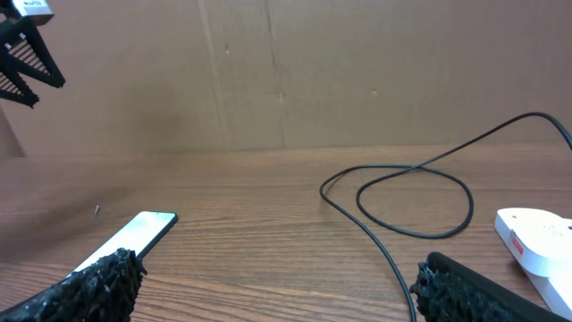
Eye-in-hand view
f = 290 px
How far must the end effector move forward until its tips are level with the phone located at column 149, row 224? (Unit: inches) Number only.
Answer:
11
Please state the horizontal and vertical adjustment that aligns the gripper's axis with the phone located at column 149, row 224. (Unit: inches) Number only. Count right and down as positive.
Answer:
-8, 8
